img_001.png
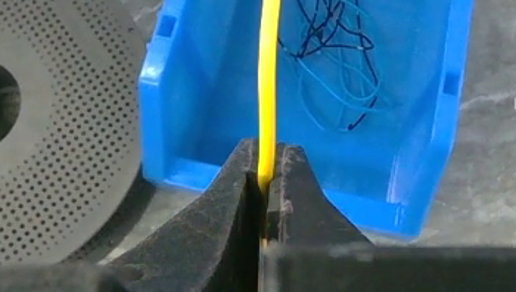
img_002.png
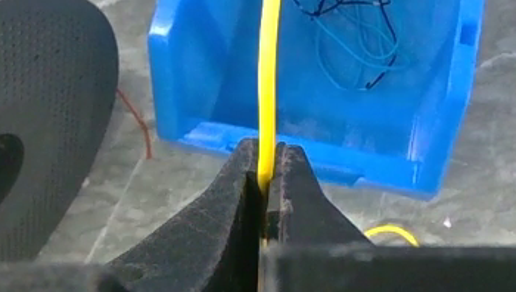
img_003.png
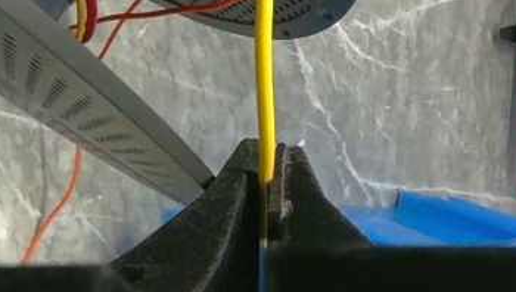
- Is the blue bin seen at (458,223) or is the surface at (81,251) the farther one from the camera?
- The blue bin seen at (458,223).
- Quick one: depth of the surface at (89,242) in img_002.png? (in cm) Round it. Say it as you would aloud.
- Forty centimetres.
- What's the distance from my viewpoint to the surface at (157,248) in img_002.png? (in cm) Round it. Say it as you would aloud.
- Nine centimetres.
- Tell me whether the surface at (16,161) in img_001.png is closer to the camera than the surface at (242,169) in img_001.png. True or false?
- False.
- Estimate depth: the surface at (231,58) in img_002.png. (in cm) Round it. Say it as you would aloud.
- Forty-one centimetres.
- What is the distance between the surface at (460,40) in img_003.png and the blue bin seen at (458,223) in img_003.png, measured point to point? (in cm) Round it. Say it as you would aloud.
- Fourteen centimetres.
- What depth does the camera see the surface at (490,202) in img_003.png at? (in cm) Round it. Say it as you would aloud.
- Fifty-two centimetres.
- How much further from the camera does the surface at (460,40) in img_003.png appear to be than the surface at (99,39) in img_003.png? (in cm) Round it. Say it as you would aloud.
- Seventeen centimetres.
